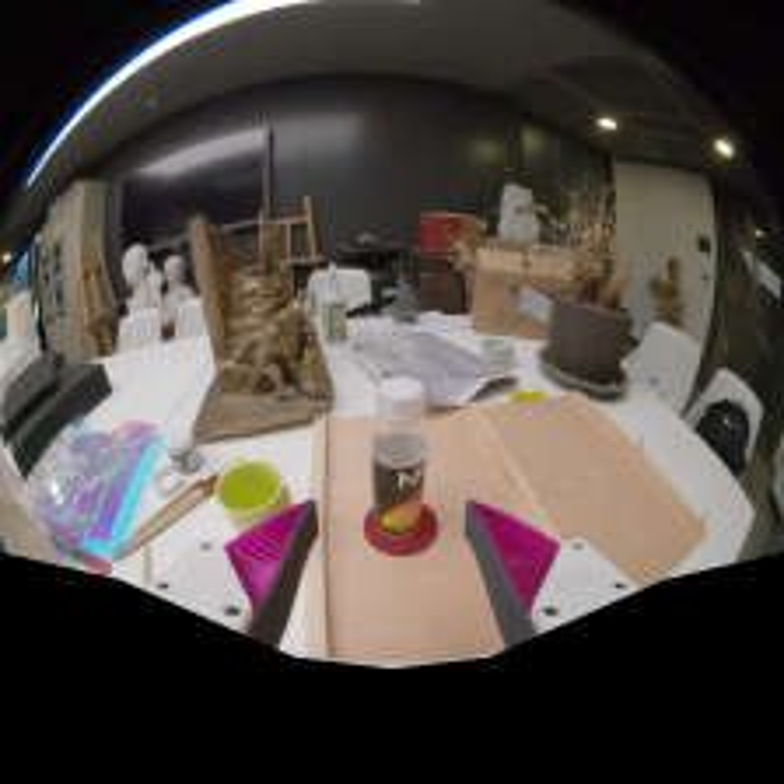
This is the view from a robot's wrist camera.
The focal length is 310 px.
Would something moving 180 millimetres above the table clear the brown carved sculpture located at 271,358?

No

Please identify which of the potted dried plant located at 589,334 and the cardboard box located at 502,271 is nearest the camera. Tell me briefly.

The potted dried plant is nearer the lens.

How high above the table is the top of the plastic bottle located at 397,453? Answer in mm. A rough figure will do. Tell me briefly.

It reaches 193 millimetres.

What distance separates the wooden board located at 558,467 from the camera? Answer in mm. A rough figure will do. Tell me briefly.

Maybe 421 millimetres.

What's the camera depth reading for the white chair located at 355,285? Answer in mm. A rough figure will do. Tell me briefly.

Looks like 1706 millimetres.

